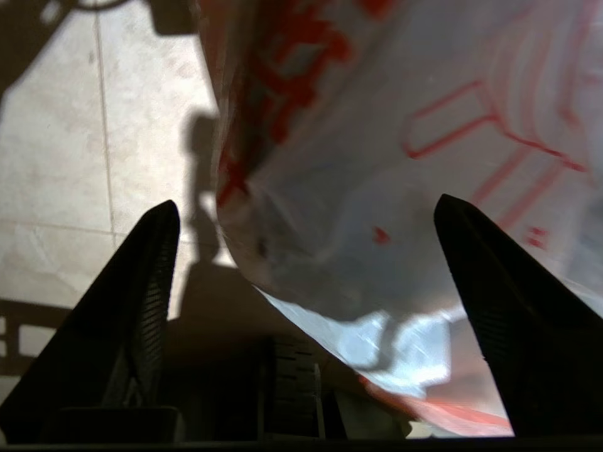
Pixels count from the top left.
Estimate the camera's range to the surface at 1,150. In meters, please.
Roughly 0.389 m from the viewpoint.

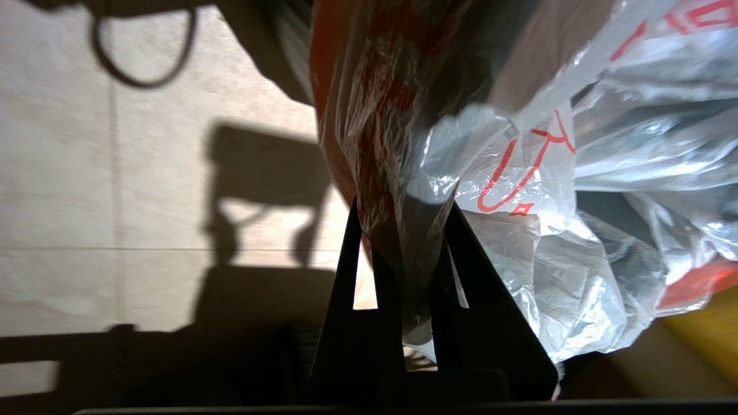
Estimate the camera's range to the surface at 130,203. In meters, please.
Roughly 0.375 m from the viewpoint.

